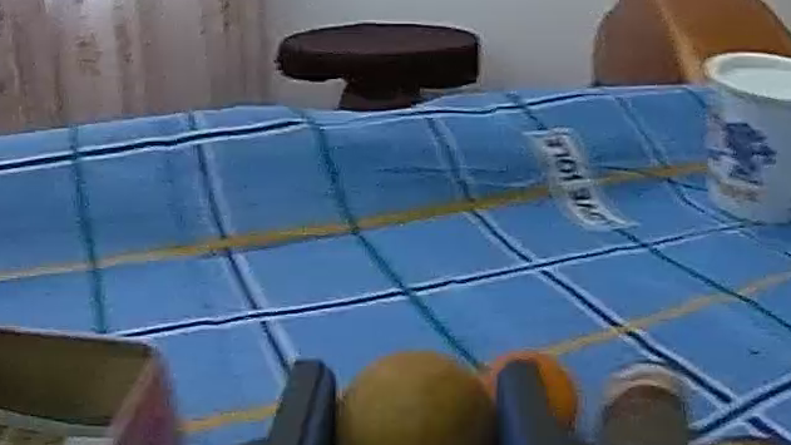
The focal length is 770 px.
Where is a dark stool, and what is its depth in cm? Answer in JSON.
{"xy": [384, 65], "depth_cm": 213.5}
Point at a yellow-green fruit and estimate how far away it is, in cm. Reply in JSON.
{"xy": [419, 428], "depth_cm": 10.6}
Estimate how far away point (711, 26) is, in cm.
142.4
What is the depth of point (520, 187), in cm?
49.6
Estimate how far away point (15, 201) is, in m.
0.415
